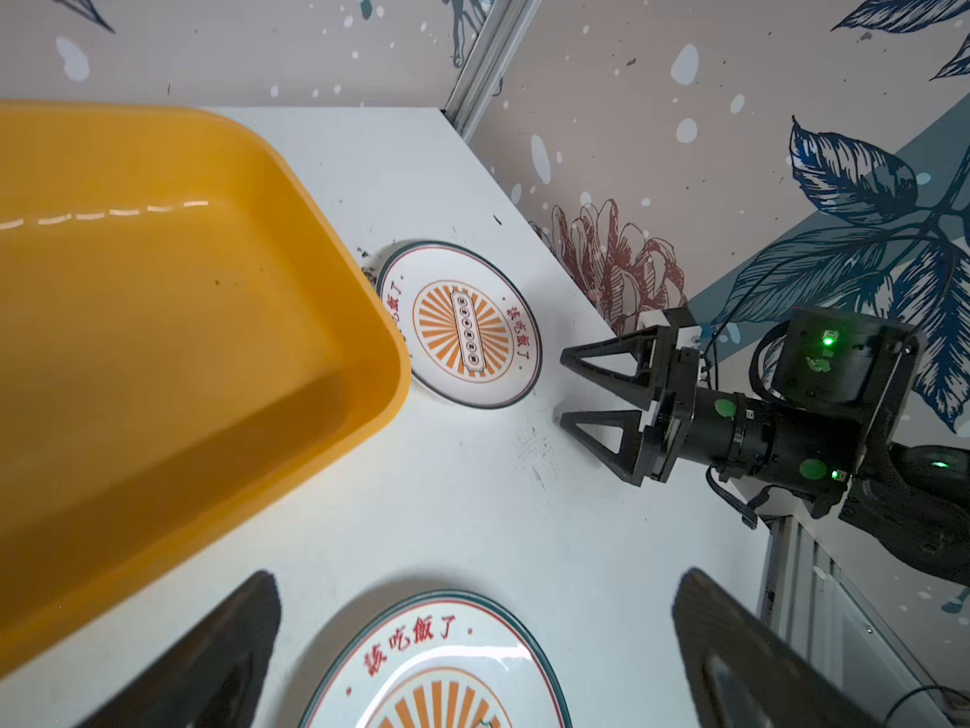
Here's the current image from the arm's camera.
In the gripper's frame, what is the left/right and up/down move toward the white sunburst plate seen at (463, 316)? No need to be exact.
1 centimetre to the left, then 7 centimetres down.
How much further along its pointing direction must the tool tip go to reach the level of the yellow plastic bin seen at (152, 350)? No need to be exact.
17 centimetres.
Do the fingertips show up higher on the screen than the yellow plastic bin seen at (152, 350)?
No.
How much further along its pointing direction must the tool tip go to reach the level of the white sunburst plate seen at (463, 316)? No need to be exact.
33 centimetres.
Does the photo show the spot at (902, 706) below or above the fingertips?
In the photo, the spot at (902, 706) is below the fingertips.
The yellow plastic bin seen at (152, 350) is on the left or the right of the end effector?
Left.
